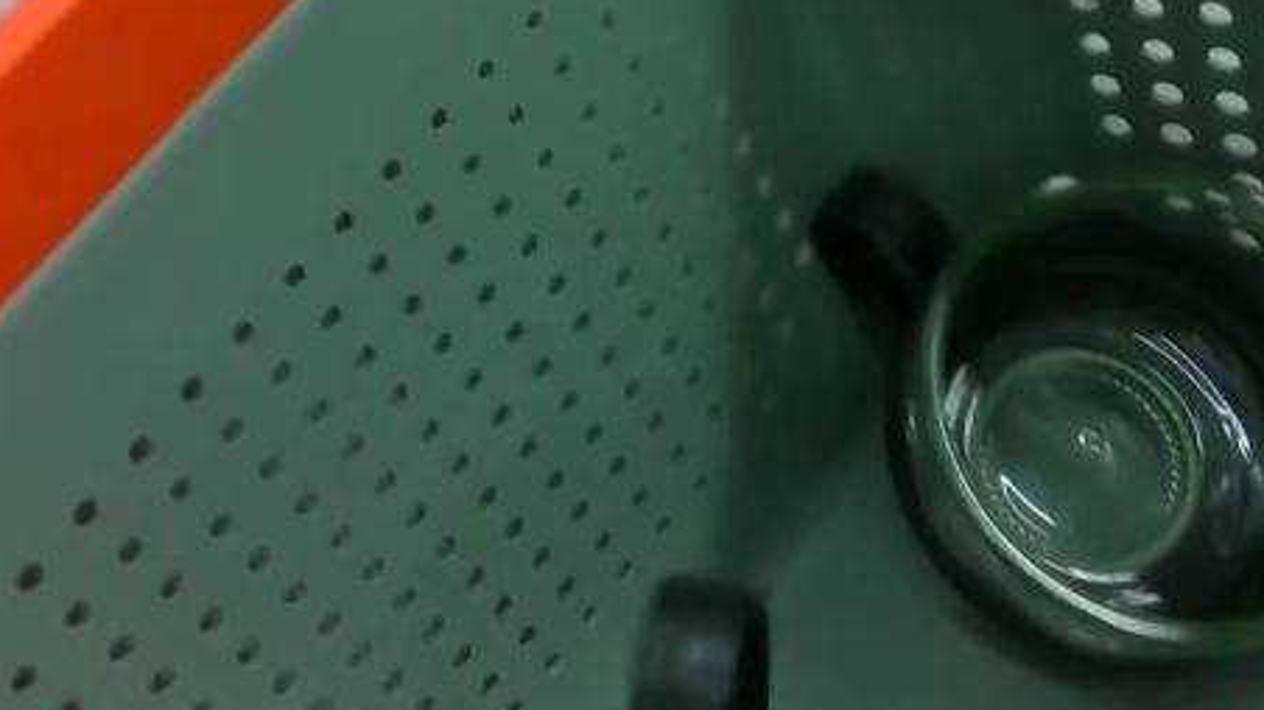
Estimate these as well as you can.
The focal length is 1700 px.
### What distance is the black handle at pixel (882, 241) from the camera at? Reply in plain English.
Approximately 28.3 centimetres.

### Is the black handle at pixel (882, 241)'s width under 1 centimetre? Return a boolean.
false

